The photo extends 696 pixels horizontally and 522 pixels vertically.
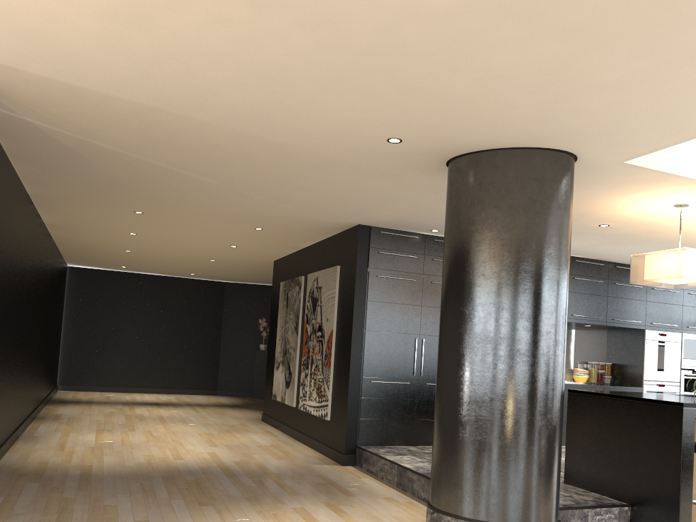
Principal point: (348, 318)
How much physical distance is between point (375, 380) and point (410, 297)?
1.07m

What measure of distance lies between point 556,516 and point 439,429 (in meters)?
0.95

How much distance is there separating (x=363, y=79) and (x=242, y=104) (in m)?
0.84

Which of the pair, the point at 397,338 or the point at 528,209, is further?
the point at 397,338

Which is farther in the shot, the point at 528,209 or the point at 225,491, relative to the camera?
the point at 225,491

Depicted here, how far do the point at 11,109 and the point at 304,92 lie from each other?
206 cm

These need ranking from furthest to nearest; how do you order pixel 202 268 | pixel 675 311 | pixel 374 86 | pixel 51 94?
pixel 202 268, pixel 675 311, pixel 51 94, pixel 374 86

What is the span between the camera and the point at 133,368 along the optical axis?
13.6 m

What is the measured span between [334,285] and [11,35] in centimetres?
474

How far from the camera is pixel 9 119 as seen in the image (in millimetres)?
4148

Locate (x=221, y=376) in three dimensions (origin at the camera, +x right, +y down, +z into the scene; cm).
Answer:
(-303, 138, 1435)

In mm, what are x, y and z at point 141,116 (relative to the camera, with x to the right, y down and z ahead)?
(-1358, -1325, 3938)

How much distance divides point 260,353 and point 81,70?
1113 centimetres

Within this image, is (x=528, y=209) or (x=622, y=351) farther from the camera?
(x=622, y=351)

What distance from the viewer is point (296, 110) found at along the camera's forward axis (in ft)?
12.0

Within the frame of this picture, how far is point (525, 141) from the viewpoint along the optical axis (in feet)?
12.9

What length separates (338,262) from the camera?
7.38 metres

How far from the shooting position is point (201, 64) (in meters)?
3.13

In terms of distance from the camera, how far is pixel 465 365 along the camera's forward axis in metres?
4.12

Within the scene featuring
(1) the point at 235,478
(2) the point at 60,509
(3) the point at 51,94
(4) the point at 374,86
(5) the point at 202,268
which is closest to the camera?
(4) the point at 374,86

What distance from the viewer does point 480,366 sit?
13.3ft

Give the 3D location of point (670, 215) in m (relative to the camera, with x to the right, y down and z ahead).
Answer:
(3.00, -0.96, 5.58)

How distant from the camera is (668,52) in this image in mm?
2723
